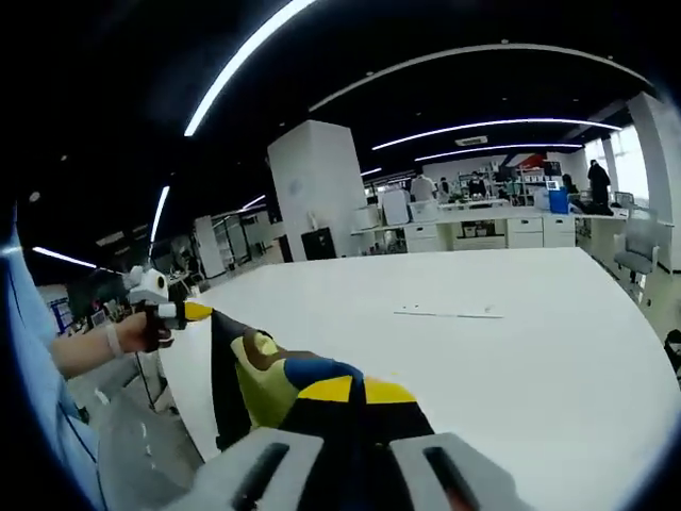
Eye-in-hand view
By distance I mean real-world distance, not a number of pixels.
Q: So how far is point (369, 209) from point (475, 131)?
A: My estimate is 409.3 cm.
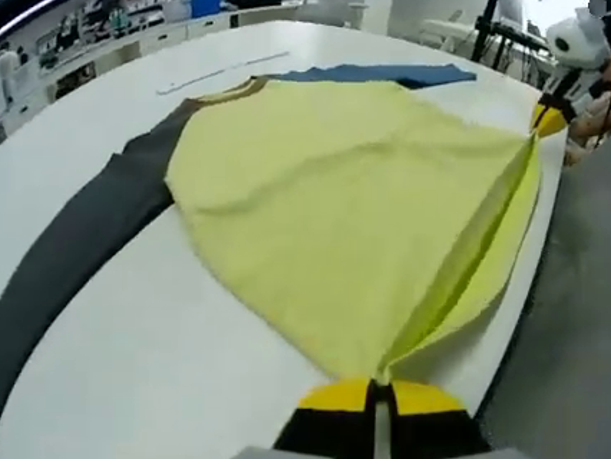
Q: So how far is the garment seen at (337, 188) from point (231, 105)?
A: My estimate is 21.3 cm.
